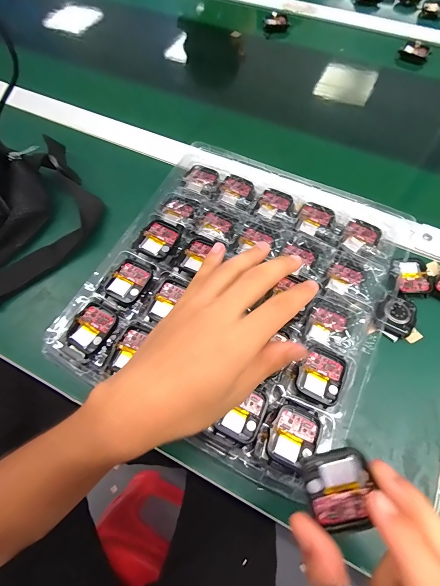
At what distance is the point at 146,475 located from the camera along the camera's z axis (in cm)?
87.4

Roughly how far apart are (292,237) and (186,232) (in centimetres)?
11.4

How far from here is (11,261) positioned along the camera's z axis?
0.344 m

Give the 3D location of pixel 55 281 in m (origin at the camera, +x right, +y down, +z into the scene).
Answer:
(-0.185, -0.013, 0.343)

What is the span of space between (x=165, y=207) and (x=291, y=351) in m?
0.224

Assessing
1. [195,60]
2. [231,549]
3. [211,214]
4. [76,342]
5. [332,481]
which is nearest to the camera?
[332,481]

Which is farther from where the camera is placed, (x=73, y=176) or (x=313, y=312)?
(x=73, y=176)

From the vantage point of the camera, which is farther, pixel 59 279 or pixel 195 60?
pixel 195 60

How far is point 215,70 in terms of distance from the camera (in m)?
1.019

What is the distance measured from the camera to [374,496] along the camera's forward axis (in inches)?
5.80

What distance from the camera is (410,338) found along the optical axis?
29.9cm

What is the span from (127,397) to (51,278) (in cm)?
21.4

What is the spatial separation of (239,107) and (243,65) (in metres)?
0.135

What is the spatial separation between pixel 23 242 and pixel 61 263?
0.053 m

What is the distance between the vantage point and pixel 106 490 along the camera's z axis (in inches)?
33.27

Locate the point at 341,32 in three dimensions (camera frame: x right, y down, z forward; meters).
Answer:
(0.220, -0.470, 0.550)

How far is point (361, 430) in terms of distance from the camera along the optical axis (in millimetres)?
269

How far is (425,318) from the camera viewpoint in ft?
1.012

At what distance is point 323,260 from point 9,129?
1.461 feet

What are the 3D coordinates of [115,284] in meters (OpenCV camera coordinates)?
(-0.102, -0.009, 0.300)

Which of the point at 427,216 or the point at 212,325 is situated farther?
the point at 427,216

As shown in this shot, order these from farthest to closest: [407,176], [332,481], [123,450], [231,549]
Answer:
1. [407,176]
2. [231,549]
3. [123,450]
4. [332,481]

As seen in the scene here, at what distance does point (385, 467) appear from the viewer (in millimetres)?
164
